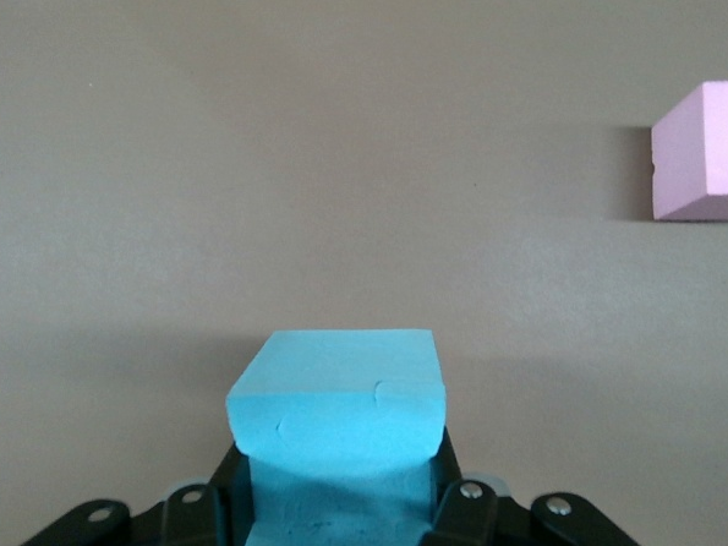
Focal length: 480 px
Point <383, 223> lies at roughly 31.2 cm from the camera.
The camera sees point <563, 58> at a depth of 30.6 cm.
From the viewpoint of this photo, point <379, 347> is 16.5 cm away.
